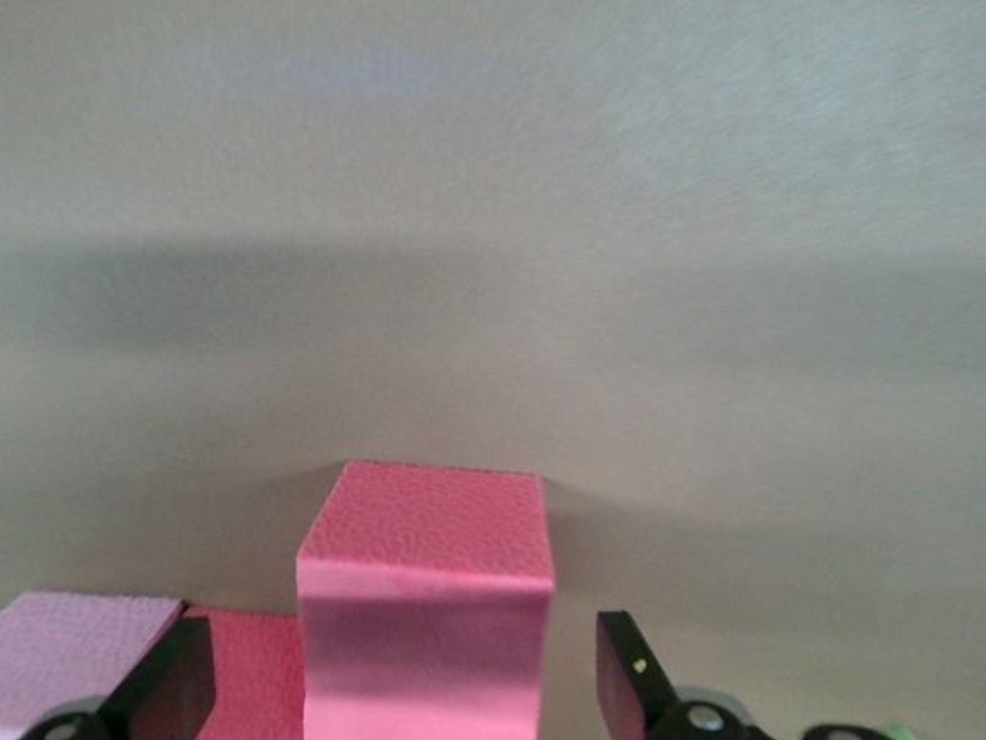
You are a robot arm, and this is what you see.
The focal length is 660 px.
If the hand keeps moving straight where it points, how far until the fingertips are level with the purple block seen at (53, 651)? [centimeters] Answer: 3.3 centimeters.
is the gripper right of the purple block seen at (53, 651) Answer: Yes
